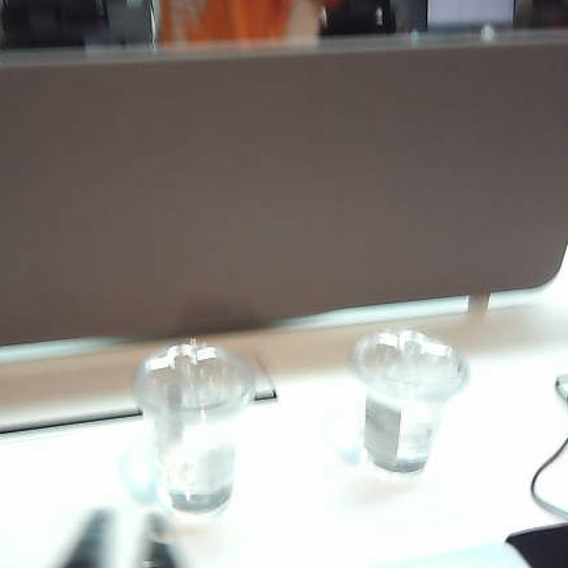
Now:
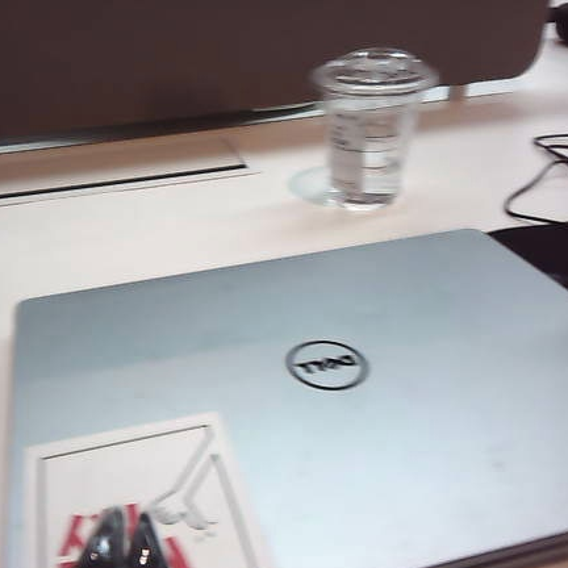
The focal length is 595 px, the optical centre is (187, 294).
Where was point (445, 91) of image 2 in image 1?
[465, 300]
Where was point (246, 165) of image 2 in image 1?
[277, 393]
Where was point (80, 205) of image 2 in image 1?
[120, 445]
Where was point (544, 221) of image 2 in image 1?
[567, 517]
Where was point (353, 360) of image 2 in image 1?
out of view
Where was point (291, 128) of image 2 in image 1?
[318, 338]
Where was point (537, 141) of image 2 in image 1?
[559, 384]
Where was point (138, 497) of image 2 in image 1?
out of view
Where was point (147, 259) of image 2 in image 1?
[188, 540]
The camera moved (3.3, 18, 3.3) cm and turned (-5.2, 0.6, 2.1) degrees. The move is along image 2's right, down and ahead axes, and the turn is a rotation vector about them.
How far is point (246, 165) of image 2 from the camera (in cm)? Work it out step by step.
Same point in image 1: (277, 393)
Lens distortion: small
Without the rotation = (277, 393) rotated by (5.2, -0.6, -2.1) degrees = (272, 335)
Parallax in y = 335 - 165 = 170 px
Pixels from centre = 335 - 294 = 41 px
Depth = (focal length * move down - pixels from centre * move ahead) / parallax = (595 * 18 - 41 * 3.3) / 170 = (10710 - 135.3) / 170 = 10574.7 / 170 = 62.2 cm
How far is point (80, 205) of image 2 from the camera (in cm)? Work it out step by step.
Same point in image 1: (120, 445)
Lens distortion: small
Without the rotation = (120, 445) rotated by (5.2, -0.6, -2.1) degrees = (120, 391)
Parallax in y = 391 - 205 = 186 px
Pixels from centre = 391 - 294 = 97 px
Depth = (focal length * move down - pixels from centre * move ahead) / parallax = (595 * 18 - 97 * 3.3) / 186 = (10710 - 320.1) / 186 = 10389.9 / 186 = 55.9 cm
